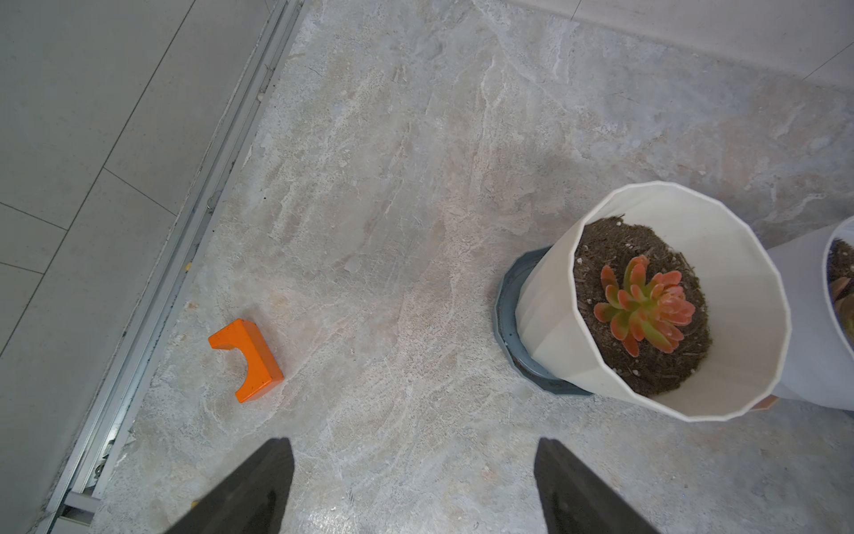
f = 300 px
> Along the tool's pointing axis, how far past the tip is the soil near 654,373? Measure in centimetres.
9.9 centimetres.
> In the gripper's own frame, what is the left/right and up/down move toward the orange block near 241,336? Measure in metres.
0.148 metres left and 0.067 metres down.
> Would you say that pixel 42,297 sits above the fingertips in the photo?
Yes.
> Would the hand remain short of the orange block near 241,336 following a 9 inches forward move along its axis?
No.
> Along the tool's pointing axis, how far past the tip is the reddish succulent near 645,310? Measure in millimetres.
112 millimetres.
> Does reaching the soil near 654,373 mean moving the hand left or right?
Right.
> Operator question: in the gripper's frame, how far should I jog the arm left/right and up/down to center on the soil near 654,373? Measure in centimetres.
17.0 centimetres right and 6.3 centimetres down.
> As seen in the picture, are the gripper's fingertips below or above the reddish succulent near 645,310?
Below.
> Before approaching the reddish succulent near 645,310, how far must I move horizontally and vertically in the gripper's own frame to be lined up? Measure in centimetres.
15.8 centimetres right and 2.2 centimetres down.
